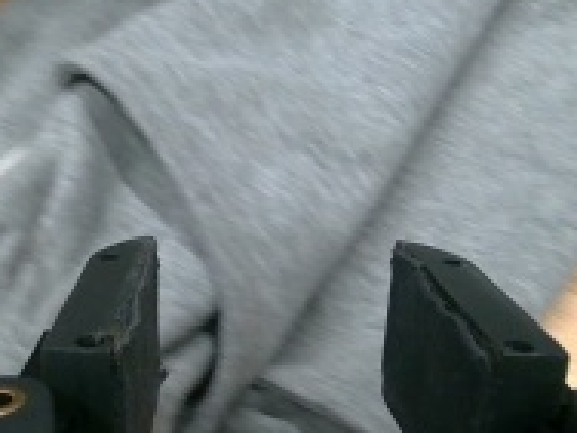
Query: Say the depth of the spot at pixel (397, 219). Reply in plain English.
Result: Relative to the camera, the spot at pixel (397, 219) sits at a depth of 0.180 metres.
Query: Say which is nearer to the lens: the spot at pixel (127, 299) or the spot at pixel (532, 247). Reply in plain English.
Result: Between the spot at pixel (127, 299) and the spot at pixel (532, 247), the one that comes first in depth is the spot at pixel (127, 299).
Query: What's the camera depth reading for the spot at pixel (194, 379)? Reply in plain English.
Result: The depth of the spot at pixel (194, 379) is 0.127 metres.
Query: What depth does the camera see the spot at pixel (520, 428) at? Reply in plain English.
Result: Along the camera's viewing axis, the spot at pixel (520, 428) is 0.074 metres out.
Query: Compute the norm of the vector from the spot at pixel (194, 379) to the spot at pixel (397, 219). Reply in plain English.
Result: The distance from the spot at pixel (194, 379) to the spot at pixel (397, 219) is 0.077 metres.
Query: Is the spot at pixel (234, 262) nearer than 0.23 metres to the camera or not?
Result: yes
Query: What's the camera depth reading for the spot at pixel (59, 38)? Reply in plain English.
Result: The spot at pixel (59, 38) is at a depth of 0.231 metres.
Query: Now find how far the spot at pixel (127, 299) is from the spot at pixel (532, 247). Reply in plain English.
Result: Straight-line distance, the spot at pixel (532, 247) to the spot at pixel (127, 299): 0.125 metres.
